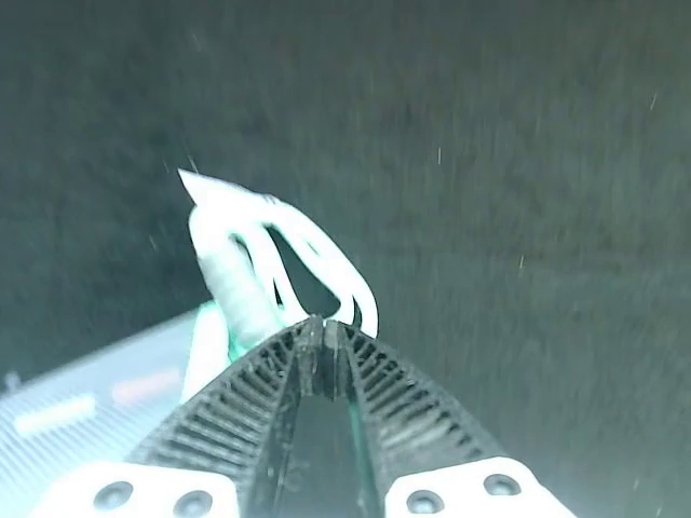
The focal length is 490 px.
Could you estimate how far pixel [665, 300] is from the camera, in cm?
18.4
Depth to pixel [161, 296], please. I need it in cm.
20.0
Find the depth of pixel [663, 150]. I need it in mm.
197
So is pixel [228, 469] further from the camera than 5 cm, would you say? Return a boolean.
True
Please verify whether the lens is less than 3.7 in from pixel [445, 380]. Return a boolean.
False
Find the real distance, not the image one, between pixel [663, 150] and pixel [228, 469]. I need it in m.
0.203
